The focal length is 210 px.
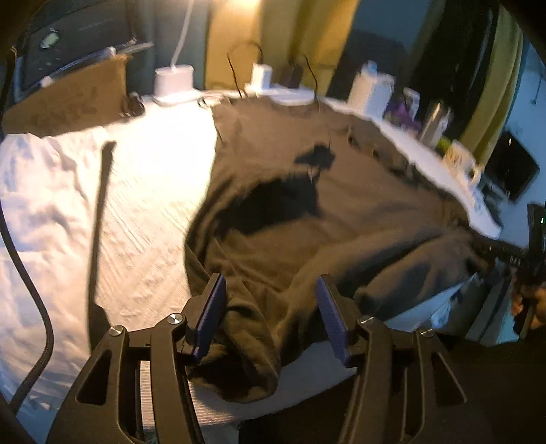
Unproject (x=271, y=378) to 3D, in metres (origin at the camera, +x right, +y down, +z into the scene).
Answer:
(0.000, 0.082, 0.090)

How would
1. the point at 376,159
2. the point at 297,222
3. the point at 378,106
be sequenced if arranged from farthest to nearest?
the point at 378,106 → the point at 376,159 → the point at 297,222

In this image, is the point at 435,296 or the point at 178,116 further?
the point at 178,116

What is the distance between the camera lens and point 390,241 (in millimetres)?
165

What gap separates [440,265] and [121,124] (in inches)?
20.00

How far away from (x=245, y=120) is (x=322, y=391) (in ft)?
1.16

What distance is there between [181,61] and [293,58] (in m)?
0.28

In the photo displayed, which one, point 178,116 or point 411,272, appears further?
point 178,116

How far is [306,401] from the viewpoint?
10.3 centimetres

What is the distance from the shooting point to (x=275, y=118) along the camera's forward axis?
0.33 m

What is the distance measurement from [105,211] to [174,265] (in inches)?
4.16

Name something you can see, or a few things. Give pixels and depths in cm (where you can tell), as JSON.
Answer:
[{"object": "steel flask", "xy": [434, 123], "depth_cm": 40.8}, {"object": "mug", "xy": [461, 161]}, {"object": "black cable", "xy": [46, 324]}]

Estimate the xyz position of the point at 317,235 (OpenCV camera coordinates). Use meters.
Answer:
(0.043, 0.009, 0.189)

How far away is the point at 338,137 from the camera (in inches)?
13.14

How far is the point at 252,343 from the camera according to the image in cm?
10.0

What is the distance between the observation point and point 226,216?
0.553 feet

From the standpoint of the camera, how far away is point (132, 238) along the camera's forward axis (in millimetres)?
156

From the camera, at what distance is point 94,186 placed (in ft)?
0.54
